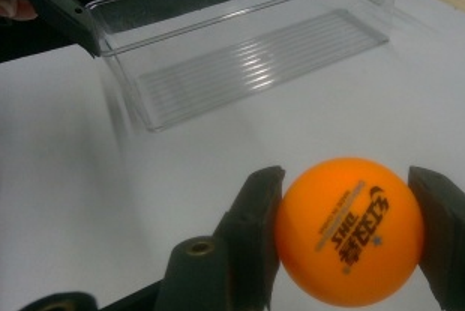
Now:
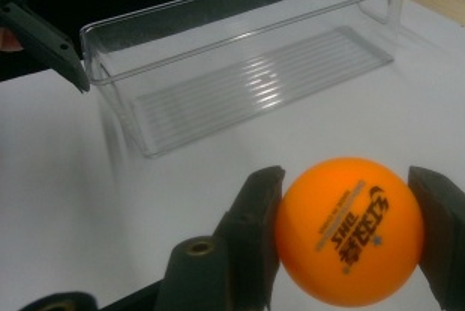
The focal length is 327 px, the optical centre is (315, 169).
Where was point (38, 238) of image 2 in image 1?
[48, 204]
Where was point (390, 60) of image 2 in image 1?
[385, 41]
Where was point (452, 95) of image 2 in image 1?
[444, 72]
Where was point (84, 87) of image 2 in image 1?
[95, 52]
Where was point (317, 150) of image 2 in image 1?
[314, 123]
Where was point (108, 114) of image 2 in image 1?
[112, 92]
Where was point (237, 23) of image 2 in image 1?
[237, 3]
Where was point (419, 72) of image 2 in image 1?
[413, 52]
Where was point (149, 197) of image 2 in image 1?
[154, 167]
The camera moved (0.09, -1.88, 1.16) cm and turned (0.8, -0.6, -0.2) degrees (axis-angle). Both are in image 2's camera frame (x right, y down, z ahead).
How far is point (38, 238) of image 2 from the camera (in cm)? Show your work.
In image 1: (48, 204)
Lens distortion: small
With the camera's turn undone = (48, 204) rotated by (-0.8, 0.6, 0.2) degrees = (53, 207)
Parallax in y = 207 − 238 = -31 px
Pixels from centre = 207 − 169 = 38 px
Depth = (focal length × move down − pixels from centre × move ahead) ÷ parallax = (327 × (-1.88) − 38 × 1.16) ÷ (-31) = (-614.76 − 44.08) ÷ (-31) = -658.84 ÷ (-31) = 21.3 cm
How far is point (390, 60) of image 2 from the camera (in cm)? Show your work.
In image 1: (385, 41)
Lens distortion: small
With the camera's turn undone = (385, 41) rotated by (-0.8, 0.6, 0.2) degrees = (389, 46)
Parallax in y = 46 − 60 = -14 px
Pixels from centre = 46 − 169 = -123 px
Depth = (focal length × move down − pixels from centre × move ahead) ÷ parallax = (327 × (-1.88) − (-123) × 1.16) ÷ (-14) = (-614.76 − (-142.68)) ÷ (-14) = -472.08 ÷ (-14) = 33.7 cm
